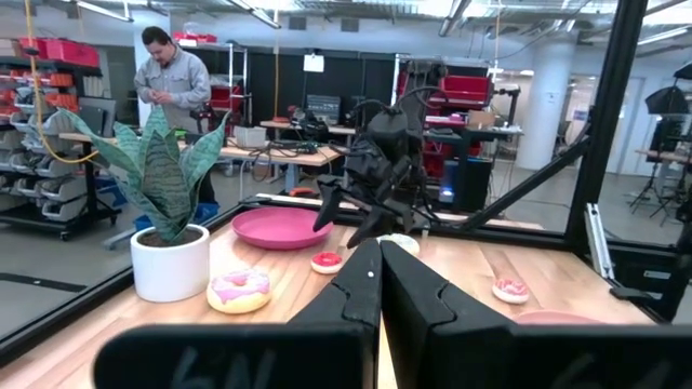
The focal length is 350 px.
farther from camera (the spot at pixel (x=43, y=326) vs the spot at pixel (x=651, y=211))	the spot at pixel (x=651, y=211)
farther from camera (the spot at pixel (x=534, y=179) vs the spot at pixel (x=233, y=59))	the spot at pixel (x=233, y=59)
farther from camera (the spot at pixel (x=377, y=224) vs the spot at pixel (x=58, y=195))	the spot at pixel (x=58, y=195)
